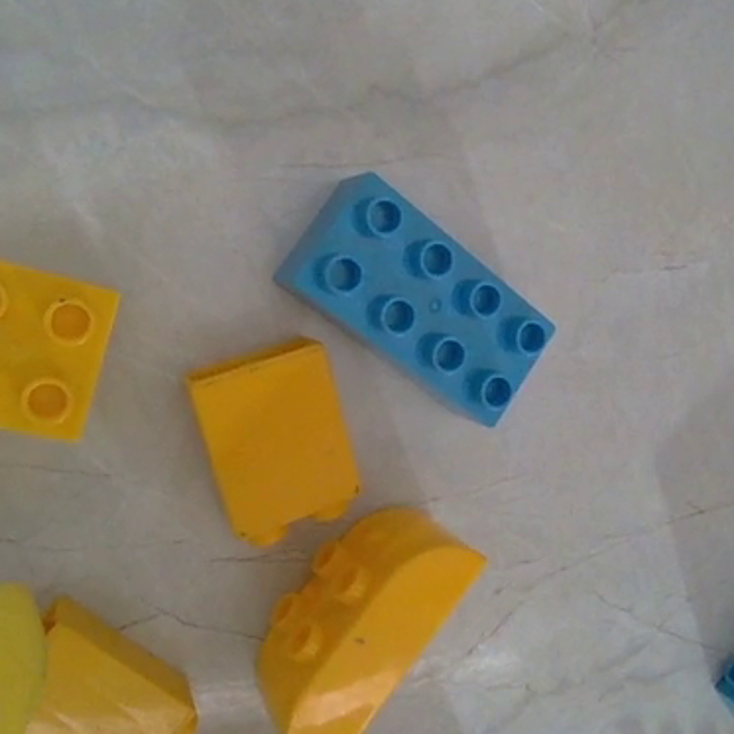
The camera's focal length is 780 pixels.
Of the yellow slope lego at (270, 437) or the blue lego at (414, 298), which one would someone be wrong to call the one on the right in this photo?
the yellow slope lego
Which way in the image would the yellow slope lego at (270, 437) need to slide to cover the blue lego at (414, 298), right or left?
right
After applying np.flipud to the image, which would appear higher, the curved yellow lego at (361, 636) or the blue lego at (414, 298)?
the curved yellow lego
In a y-up frame laid over the photo, is the y component of the offset vector from the yellow slope lego at (270, 437) toward the curved yellow lego at (361, 636) negative or positive?
negative
In a coordinate system for this image where y increases upward, would the yellow slope lego at (270, 437) get a lower y value than the blue lego at (414, 298)?
yes
